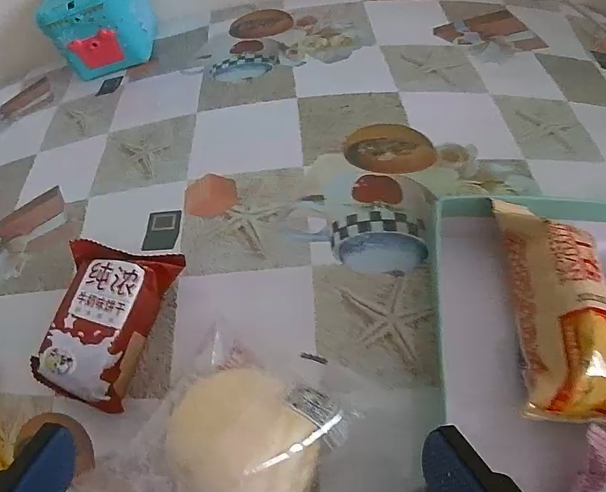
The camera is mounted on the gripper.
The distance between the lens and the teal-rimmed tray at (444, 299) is 7.1 inches.
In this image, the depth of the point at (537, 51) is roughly 11.2 inches.
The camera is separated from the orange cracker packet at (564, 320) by 5.4 inches.
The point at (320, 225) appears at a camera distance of 8.3 inches.
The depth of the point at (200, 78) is 11.4 inches.
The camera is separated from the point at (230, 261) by 8.1 inches.
